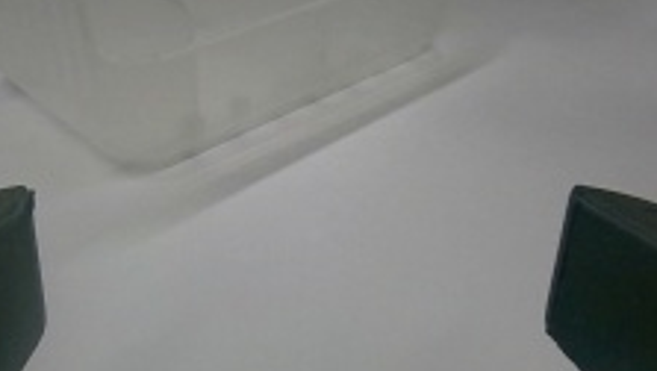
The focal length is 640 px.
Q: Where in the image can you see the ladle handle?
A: The camera can't see the ladle handle from here.
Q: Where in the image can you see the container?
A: 222,63
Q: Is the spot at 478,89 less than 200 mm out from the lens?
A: No
